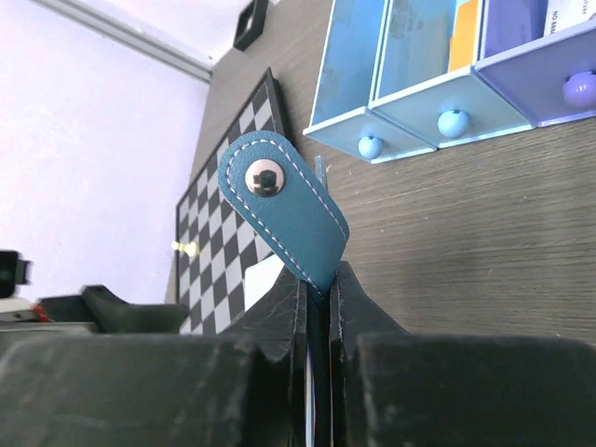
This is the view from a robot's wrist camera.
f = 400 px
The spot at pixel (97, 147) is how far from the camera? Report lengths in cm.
76.3
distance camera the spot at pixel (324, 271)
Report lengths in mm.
111
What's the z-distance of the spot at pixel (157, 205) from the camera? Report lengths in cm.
80.9
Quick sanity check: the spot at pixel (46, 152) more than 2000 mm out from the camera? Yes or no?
no
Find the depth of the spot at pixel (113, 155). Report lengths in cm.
77.7
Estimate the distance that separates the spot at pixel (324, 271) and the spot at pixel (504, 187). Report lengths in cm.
18.8
